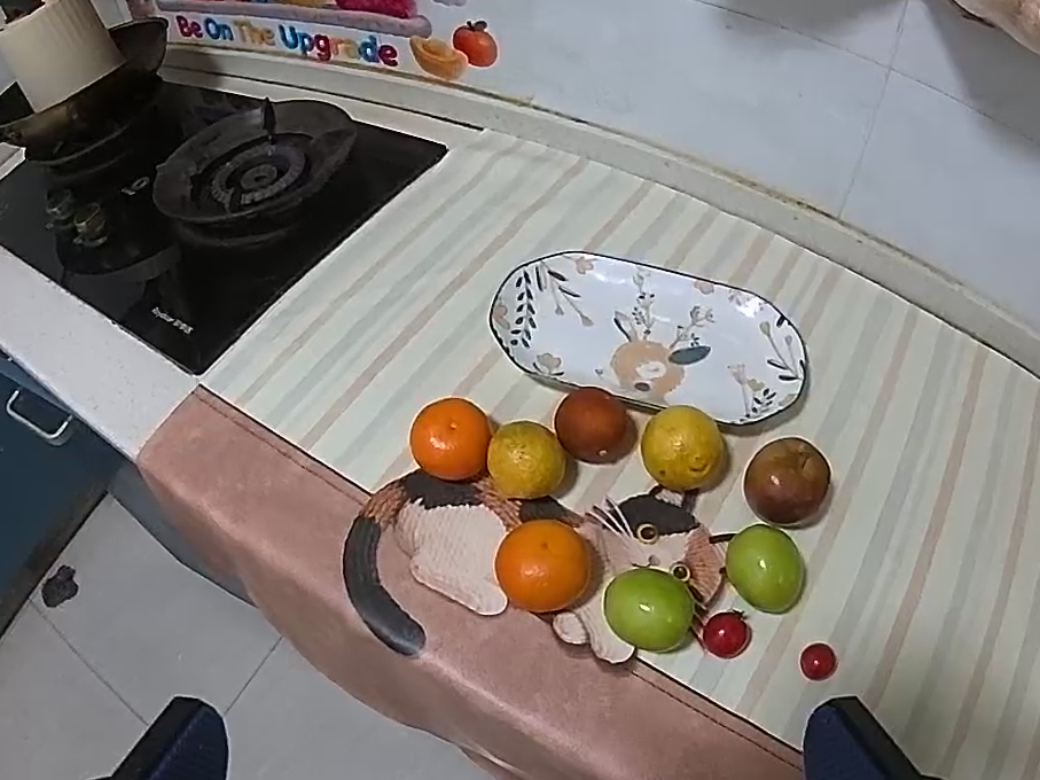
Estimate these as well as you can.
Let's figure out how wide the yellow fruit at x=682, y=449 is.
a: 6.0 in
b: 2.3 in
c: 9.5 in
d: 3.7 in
b

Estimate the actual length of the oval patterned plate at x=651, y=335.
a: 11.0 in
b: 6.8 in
a

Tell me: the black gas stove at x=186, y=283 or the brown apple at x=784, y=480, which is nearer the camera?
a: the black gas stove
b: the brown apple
b

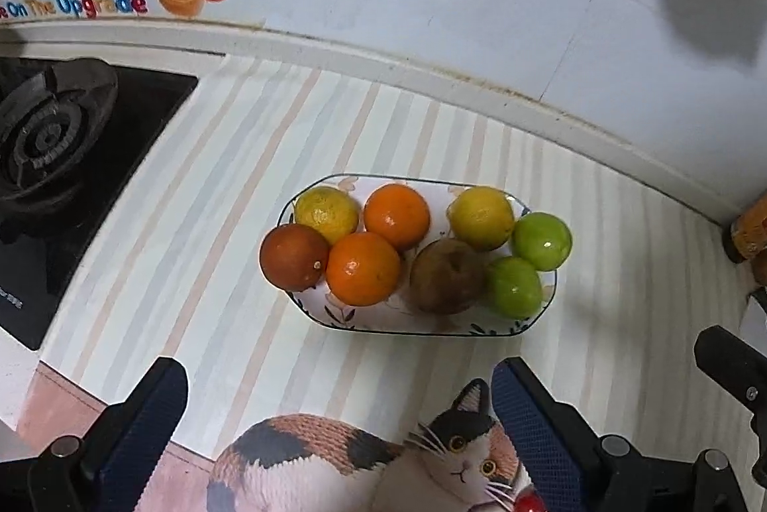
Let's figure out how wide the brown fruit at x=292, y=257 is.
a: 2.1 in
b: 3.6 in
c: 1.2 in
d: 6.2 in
a

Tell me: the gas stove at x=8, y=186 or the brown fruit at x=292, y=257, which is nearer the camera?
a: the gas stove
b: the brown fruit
b

